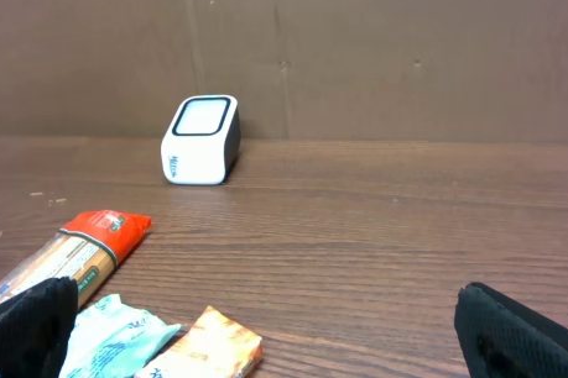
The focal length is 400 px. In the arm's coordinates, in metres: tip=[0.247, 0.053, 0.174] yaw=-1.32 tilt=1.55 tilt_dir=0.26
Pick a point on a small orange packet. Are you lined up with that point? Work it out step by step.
Small orange packet: at (215, 352)
Spot straight below the gripper: below the picture
Offset right in the picture ≈ -0.051 m
Offset up in the picture ≈ 0.114 m
Picture right, in the arm's axes = (cos(yaw), sin(yaw)) = (cos(-1.32), sin(-1.32)) = (0.248, -0.969)
Picture up, in the arm's axes = (-sin(yaw), cos(yaw)) = (0.969, 0.248)
Move = offset right × picture right + offset up × picture up = -0.051 × (0.248, -0.969) + 0.114 × (0.969, 0.248) = (0.098, 0.078) m
Goal = tip + move = (0.247, 0.053) + (0.098, 0.078) = (0.345, 0.131) m
Distance to move = √(0.098² + 0.078²) = 0.125 m
Lined up (within 0.02 m)? 0.125 ≥ 0.02, so no
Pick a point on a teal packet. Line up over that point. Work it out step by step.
Teal packet: at (119, 334)
Spot straight below the gripper: below the picture
Offset right in the picture ≈ -0.126 m
Offset up in the picture ≈ 0.134 m
Picture right, in the arm's axes = (cos(yaw), sin(yaw)) = (cos(-1.32), sin(-1.32)) = (0.248, -0.969)
Picture up, in the arm's axes = (-sin(yaw), cos(yaw)) = (0.969, 0.248)
Move = offset right × picture right + offset up × picture up = -0.126 × (0.248, -0.969) + 0.134 × (0.969, 0.248) = (0.099, 0.155) m
Goal = tip + move = (0.247, 0.053) + (0.099, 0.155) = (0.346, 0.208) m
Distance to move = √(0.099² + 0.155²) = 0.184 m
Lined up already (within 0.02 m)? 0.184 ≥ 0.02, so no
